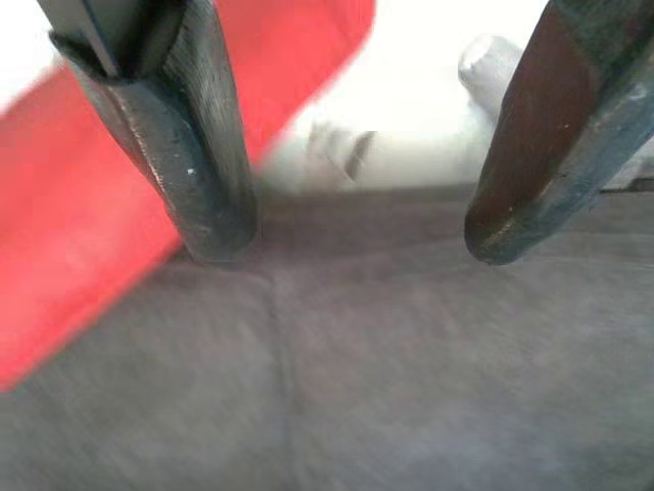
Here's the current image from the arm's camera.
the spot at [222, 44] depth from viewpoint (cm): 7
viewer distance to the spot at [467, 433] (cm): 46
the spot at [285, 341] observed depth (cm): 45
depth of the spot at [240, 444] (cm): 51
